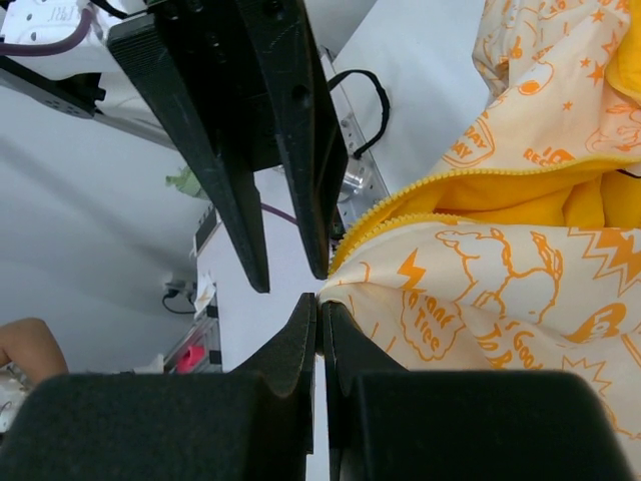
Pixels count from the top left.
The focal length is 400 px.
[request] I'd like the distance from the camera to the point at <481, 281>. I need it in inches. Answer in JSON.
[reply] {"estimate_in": 6.0}
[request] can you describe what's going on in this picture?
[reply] a dark gripper is at the edge of a white cloth item with orange cartoon-style prints and a yellow lining. another dark two-fingered gripper reaches in from above, over a white tabletop. part of someone's arm shows at the left edge, and there are some cables around.
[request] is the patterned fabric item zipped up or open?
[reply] open, at least partly
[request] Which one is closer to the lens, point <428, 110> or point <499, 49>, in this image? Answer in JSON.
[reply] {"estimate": "point <499, 49>"}
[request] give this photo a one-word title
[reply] zipper
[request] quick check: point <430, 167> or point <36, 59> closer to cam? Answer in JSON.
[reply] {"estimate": "point <36, 59>"}
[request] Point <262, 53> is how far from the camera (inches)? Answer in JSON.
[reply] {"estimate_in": 6.2}
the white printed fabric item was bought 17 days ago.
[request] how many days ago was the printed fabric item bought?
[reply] it was bought 17 days ago.
